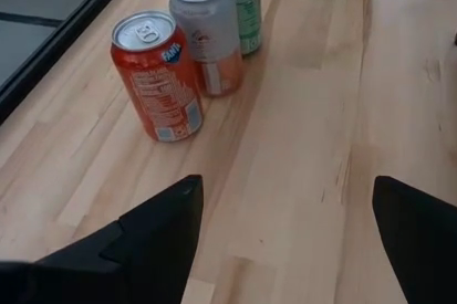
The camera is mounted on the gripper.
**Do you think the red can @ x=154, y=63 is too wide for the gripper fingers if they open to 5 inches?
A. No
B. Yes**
A. No

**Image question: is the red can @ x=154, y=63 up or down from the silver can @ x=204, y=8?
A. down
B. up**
A. down

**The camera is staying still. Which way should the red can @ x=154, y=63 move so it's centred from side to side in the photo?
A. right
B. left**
A. right

